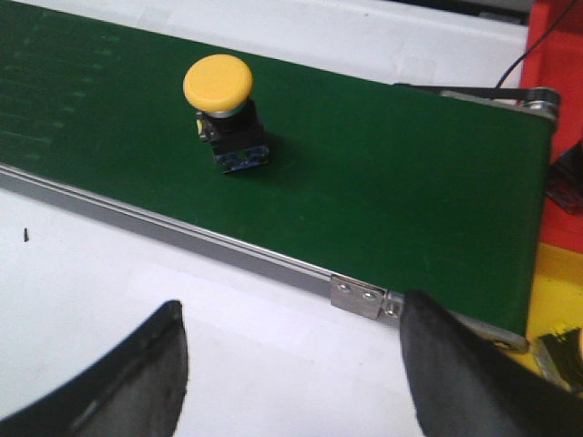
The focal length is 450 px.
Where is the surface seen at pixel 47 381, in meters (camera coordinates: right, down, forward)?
(-0.173, 0.125, 0.324)

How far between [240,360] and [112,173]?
159 mm

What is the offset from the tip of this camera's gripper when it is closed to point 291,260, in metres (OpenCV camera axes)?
(-0.001, 0.001, 0.163)

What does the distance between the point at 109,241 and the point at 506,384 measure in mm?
347

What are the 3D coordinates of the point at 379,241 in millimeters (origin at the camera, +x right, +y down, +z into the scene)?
(56, 21, 277)

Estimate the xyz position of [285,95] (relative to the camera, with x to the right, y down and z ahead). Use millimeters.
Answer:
(-2, -83, 330)

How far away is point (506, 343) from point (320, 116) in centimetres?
18.5

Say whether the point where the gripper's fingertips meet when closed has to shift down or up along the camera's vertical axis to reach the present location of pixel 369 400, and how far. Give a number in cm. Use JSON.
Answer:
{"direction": "down", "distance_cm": 9.7}

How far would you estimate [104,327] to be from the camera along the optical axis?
13.33 inches

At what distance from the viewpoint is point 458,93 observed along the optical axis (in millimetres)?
320

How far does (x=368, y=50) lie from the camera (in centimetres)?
43.5

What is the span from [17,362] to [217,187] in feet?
0.655

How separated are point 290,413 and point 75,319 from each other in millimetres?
176

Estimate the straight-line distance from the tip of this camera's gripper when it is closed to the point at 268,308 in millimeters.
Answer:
224

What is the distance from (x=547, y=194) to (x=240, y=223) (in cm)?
24.3

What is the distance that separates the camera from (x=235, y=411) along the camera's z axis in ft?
1.005

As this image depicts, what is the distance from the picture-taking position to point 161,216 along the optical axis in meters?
0.297

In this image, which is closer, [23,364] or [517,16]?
[23,364]

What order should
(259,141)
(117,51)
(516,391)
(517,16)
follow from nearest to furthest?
(516,391) → (259,141) → (117,51) → (517,16)

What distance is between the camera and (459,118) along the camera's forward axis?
1.021 ft

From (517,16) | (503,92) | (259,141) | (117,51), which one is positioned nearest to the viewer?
(259,141)

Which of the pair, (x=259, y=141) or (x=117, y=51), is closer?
(x=259, y=141)

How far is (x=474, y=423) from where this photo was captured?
0.074 meters

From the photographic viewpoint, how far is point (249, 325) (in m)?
0.331

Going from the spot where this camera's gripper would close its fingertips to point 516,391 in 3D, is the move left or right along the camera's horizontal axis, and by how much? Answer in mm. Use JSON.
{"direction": "right", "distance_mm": 32}

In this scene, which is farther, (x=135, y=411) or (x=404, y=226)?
(x=404, y=226)

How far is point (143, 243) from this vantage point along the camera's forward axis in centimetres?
36.6
